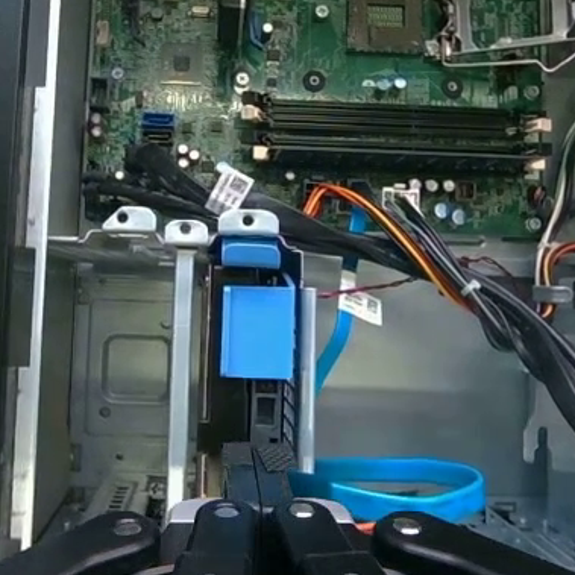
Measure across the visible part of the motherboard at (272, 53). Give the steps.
Actual size ~ 23.5 cm
Endpoints: (93, 53), (536, 53)
Size in the image = 536 - 93 = 443 px
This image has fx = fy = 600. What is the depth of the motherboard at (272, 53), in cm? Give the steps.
Depth = focal length * actual size / size in the image = 600 * 23.5 / 443 = 31.8 cm
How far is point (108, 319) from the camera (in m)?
0.325
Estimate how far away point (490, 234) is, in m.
0.320
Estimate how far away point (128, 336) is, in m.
0.324
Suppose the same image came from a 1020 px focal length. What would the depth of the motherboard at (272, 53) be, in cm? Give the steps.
Depth = focal length * actual size / size in the image = 1020 * 23.5 / 443 = 54.1 cm
